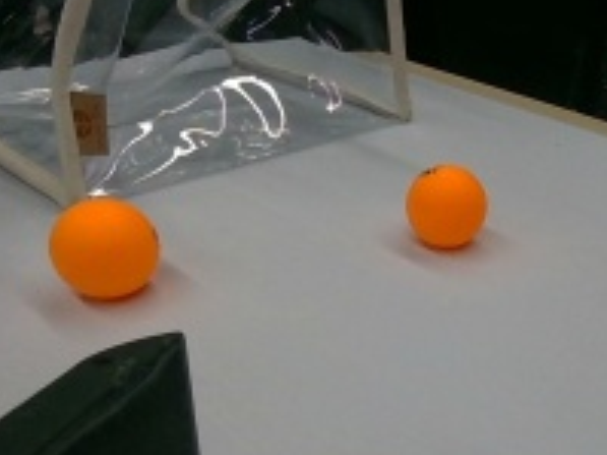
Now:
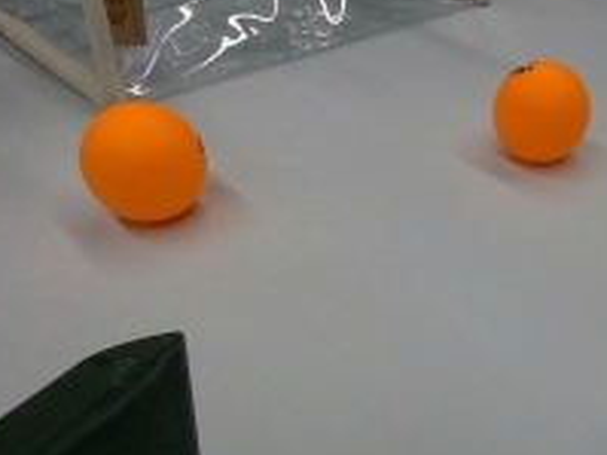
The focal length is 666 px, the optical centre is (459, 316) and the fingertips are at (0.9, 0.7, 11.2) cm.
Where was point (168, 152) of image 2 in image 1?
[127, 240]
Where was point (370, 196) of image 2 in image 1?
[301, 276]
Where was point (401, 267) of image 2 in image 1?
[326, 331]
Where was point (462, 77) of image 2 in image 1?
[385, 181]
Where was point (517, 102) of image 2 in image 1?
[425, 198]
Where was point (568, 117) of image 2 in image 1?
[469, 209]
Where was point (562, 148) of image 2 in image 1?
[465, 234]
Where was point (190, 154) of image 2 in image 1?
[146, 241]
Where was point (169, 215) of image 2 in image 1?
[125, 292]
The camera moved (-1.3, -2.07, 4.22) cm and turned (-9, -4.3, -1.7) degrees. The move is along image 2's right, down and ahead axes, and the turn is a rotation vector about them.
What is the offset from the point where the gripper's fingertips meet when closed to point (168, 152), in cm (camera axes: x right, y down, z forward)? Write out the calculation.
Same point in image 1: (127, 240)
Lens distortion: small
Without the rotation = (127, 240) rotated by (9, 4.3, 1.7) degrees = (182, 126)
Shift in y = 126 − 152 = -26 px
Pixels from centre = 126 − 316 = -190 px
Depth = (focal length × move down − pixels from centre × move ahead) / shift = (666 × (-2.07) − (-190) × 4.22) / (-26) = (-1378.62 − (-801.8)) / (-26) = -576.82 / (-26) = 22.2 cm
Right of the camera = (x − centre x) × depth / focal length = (168 − 459) × 22.2 / 666 = -9.7 cm
Down from the camera = (y − centre y) × depth / focal length = (152 − 316) × 22.2 / 666 = -5.5 cm
From the fingertips = (right, down, depth) − fingertips = (-9.7, -5.5, 22.2) − (0.9, 0.7, 11.2) = (-10.6, -6.2, 11.0) cm
If I closed now, would that point be between the fingertips? no
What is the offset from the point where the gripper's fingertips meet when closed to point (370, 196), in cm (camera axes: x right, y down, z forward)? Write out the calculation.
Same point in image 1: (301, 276)
Lens distortion: small
Without the rotation = (301, 276) rotated by (9, 4.3, 1.7) degrees = (353, 166)
Shift in y = 166 − 196 = -30 px
Pixels from centre = 166 − 316 = -150 px
Depth = (focal length × move down − pixels from centre × move ahead) / shift = (666 × (-2.07) − (-150) × 4.22) / (-30) = (-1378.62 − (-633)) / (-30) = -745.62 / (-30) = 24.9 cm
Right of the camera = (x − centre x) × depth / focal length = (370 − 459) × 24.9 / 666 = -3.3 cm
Down from the camera = (y − centre y) × depth / focal length = (196 − 316) × 24.9 / 666 = -4.5 cm
From the fingertips = (right, down, depth) − fingertips = (-3.3, -4.5, 24.9) − (0.9, 0.7, 11.2) = (-4.2, -5.2, 13.7) cm
If I closed now, would that point be between the fingertips? no
